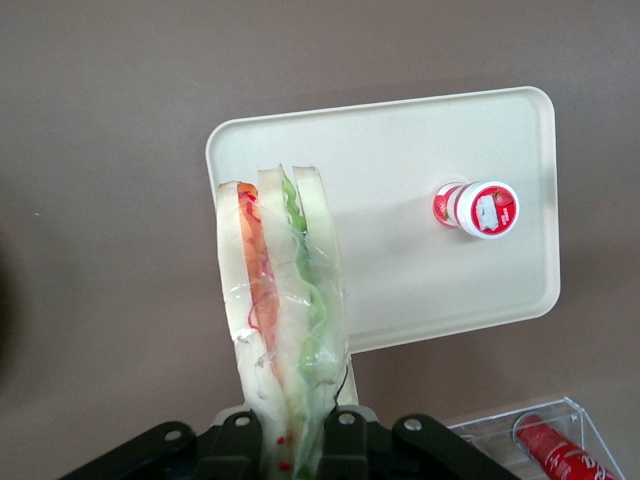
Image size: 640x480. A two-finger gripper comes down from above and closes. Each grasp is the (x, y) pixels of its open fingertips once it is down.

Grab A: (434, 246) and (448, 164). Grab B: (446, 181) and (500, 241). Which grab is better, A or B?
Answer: B

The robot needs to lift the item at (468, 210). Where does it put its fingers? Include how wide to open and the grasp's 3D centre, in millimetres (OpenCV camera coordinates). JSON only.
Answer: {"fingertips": [[470, 245], [482, 170]], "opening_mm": 75, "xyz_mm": [154, -37, 387]}

